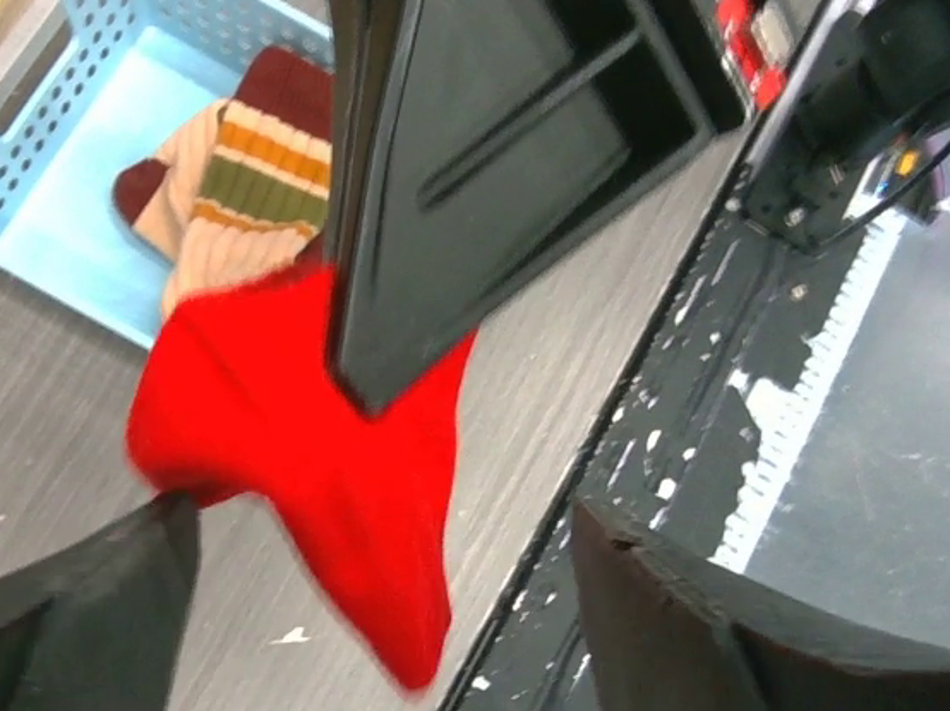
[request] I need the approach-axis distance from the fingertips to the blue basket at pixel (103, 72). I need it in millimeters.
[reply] It's 391 millimeters.
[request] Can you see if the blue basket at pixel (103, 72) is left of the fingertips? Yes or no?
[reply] yes
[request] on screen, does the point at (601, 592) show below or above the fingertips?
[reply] In the image, the point at (601, 592) is below the fingertips.
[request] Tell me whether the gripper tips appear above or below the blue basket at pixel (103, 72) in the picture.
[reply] In the picture, the gripper tips are below the blue basket at pixel (103, 72).
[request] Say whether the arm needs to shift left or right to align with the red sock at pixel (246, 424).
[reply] Left, I think.
